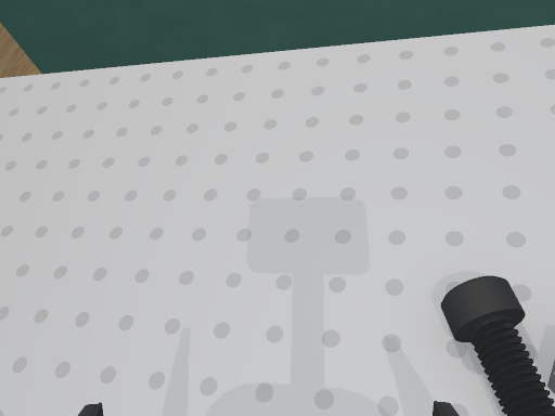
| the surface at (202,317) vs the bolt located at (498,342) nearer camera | The bolt located at (498,342) |
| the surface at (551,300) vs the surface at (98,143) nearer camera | The surface at (551,300) |
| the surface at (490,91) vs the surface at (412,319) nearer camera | The surface at (412,319) |
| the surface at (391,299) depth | 255 millimetres |
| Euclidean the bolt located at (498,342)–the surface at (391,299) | 57 millimetres |
